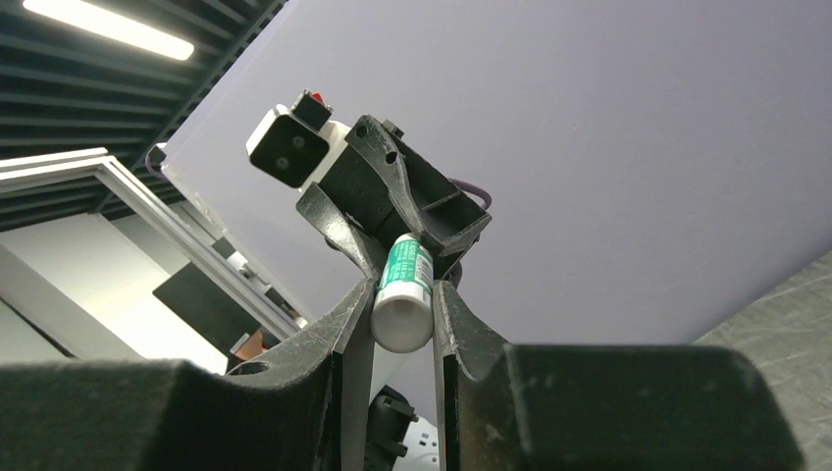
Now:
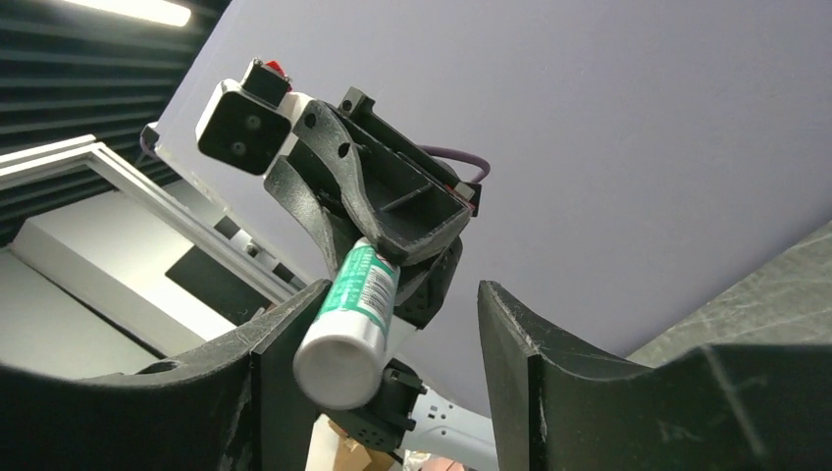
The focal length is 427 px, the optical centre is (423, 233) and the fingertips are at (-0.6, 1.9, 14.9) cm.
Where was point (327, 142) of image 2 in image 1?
[375, 150]
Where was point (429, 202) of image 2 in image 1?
[457, 208]
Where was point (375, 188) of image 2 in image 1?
[415, 192]
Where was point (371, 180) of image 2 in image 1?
[412, 185]
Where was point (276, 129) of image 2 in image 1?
[315, 150]
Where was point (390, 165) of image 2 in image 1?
[426, 173]
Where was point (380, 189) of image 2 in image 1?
[419, 194]
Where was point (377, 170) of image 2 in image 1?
[416, 177]
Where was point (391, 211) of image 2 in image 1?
[430, 211]
